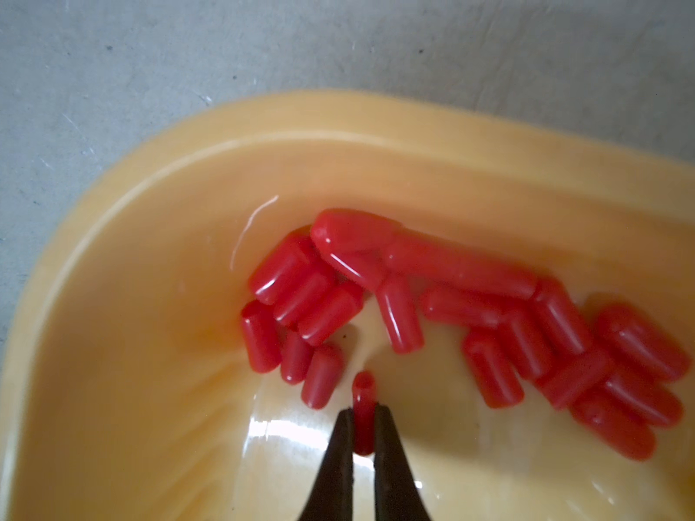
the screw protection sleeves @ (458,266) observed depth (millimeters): 85
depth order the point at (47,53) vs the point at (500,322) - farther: point at (47,53)
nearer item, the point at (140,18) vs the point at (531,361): point at (531,361)
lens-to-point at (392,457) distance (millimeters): 72
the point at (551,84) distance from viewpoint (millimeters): 90
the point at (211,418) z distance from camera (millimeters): 97
